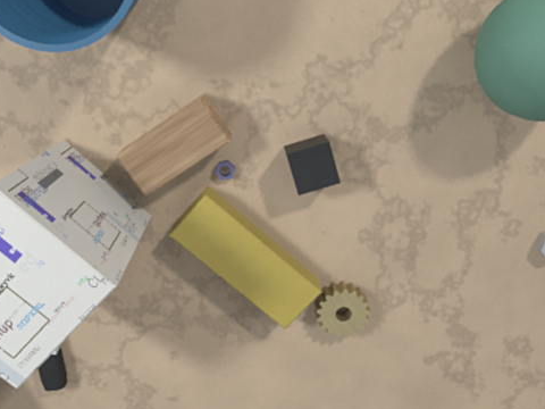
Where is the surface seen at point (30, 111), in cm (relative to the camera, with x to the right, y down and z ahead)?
(-13.2, -5.0, 32.2)

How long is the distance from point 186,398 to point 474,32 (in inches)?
10.68

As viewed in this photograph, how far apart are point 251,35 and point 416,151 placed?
11.0 centimetres

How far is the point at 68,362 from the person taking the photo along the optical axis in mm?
366

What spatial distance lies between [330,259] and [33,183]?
17.3 centimetres

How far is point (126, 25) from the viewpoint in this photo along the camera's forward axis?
0.312 metres

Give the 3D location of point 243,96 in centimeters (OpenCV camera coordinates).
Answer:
(-1.6, -5.8, 32.5)

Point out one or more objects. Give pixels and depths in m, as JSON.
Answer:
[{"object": "block", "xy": [245, 257], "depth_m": 0.329}, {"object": "nut", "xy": [225, 175], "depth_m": 0.334}, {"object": "box", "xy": [28, 263], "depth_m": 0.242}, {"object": "gear", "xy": [345, 317], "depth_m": 0.356}]

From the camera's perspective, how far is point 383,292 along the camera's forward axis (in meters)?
0.361

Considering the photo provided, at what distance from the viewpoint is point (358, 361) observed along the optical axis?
1.227ft

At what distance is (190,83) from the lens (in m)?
0.322

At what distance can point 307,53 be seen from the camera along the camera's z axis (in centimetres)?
32.0

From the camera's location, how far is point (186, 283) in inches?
13.96

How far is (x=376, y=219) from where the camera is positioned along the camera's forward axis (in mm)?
348
